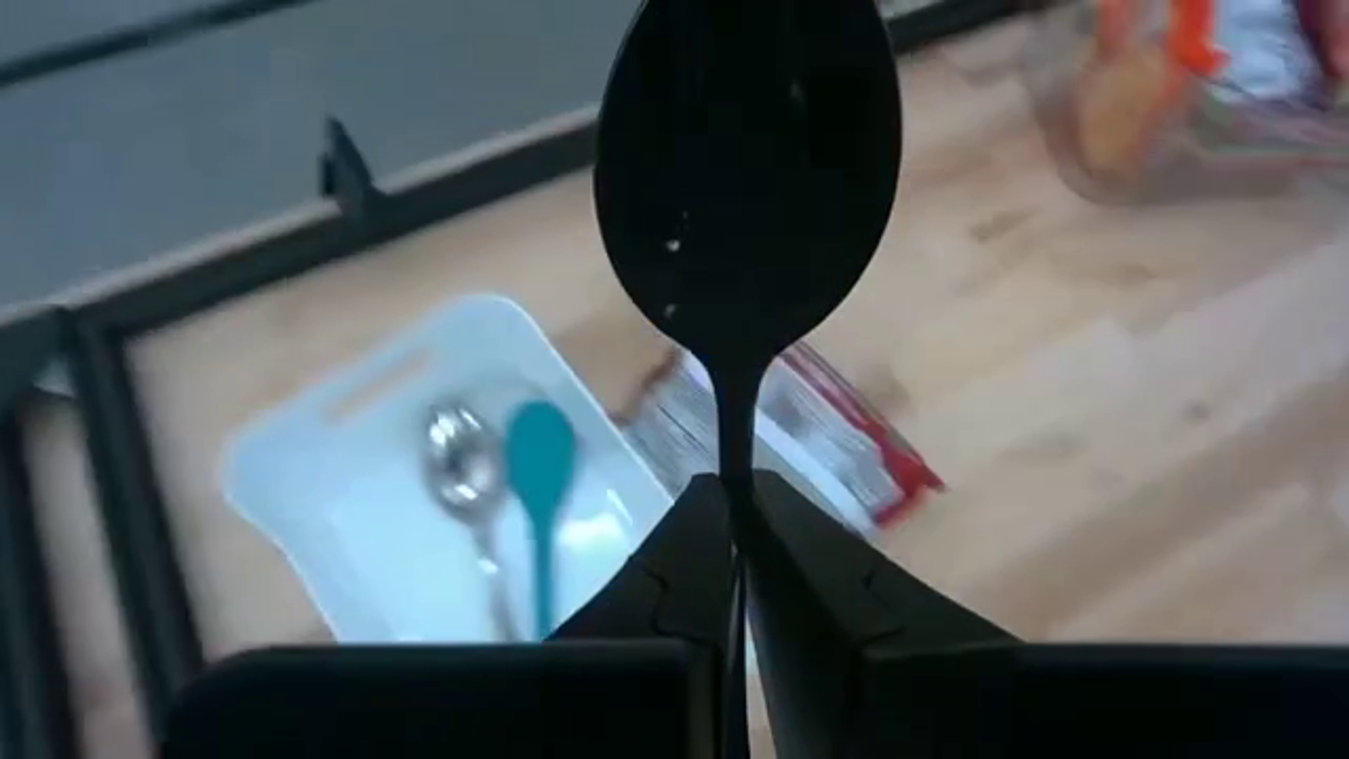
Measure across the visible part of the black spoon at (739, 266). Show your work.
Real size ≈ 3.6 cm
Edge pixels: (614, 266), (865, 266)
Apparent size = 865 - 614 = 251 px
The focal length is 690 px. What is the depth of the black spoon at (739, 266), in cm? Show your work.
Depth = focal length · real size / apparent size = 690 · 3.6 / 251 = 9.9 cm
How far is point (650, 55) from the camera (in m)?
0.089
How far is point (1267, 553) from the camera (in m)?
0.364
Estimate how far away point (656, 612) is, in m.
0.063
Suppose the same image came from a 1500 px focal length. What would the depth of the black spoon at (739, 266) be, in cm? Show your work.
Depth = focal length · real size / apparent size = 1500 · 3.6 / 251 = 21.5 cm
